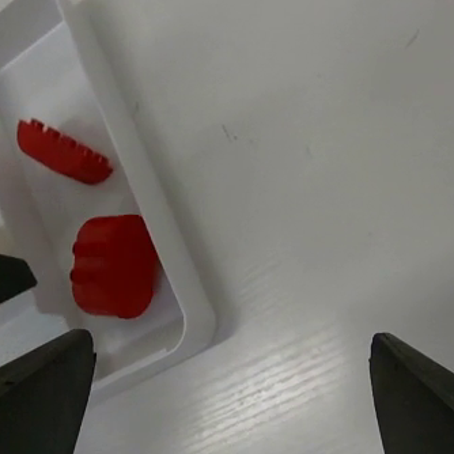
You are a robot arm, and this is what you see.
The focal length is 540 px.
[request] From the jaws, how far left or right is the red lego located at (42, 143)?
1: left 0.130 m 2: right 0.130 m
[reply] 1: left 0.130 m
[request] How far does the hand need to go straight ahead to be even with the red lego located at (42, 143)?
1: 0.118 m 2: 0.359 m 3: 0.067 m 4: 0.206 m
[reply] 4: 0.206 m
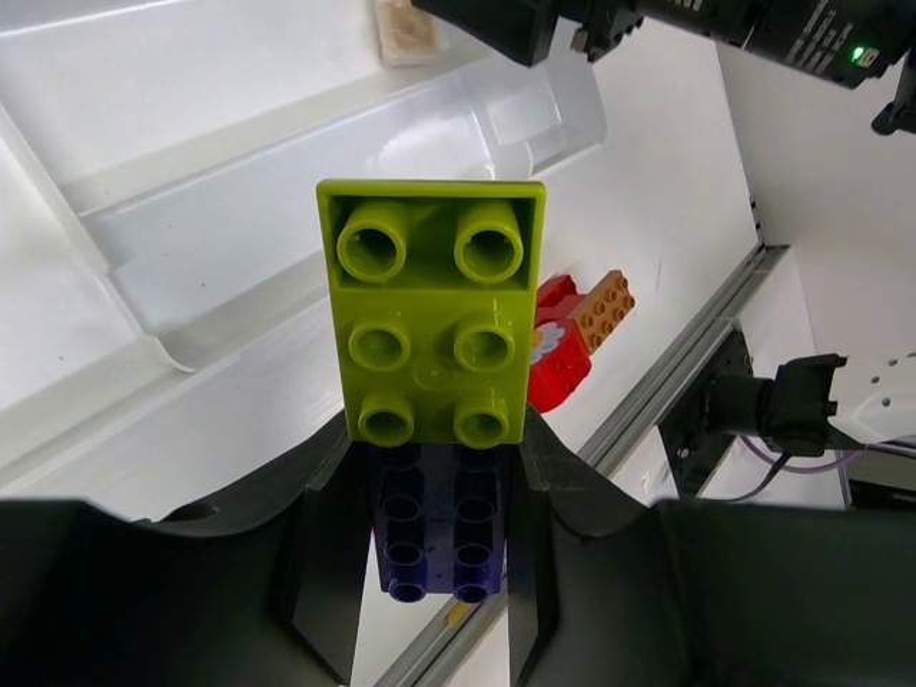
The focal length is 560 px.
[request] From the jaws, how far left or right is the purple lego located at (437, 494)?
[reply] right 0.002 m
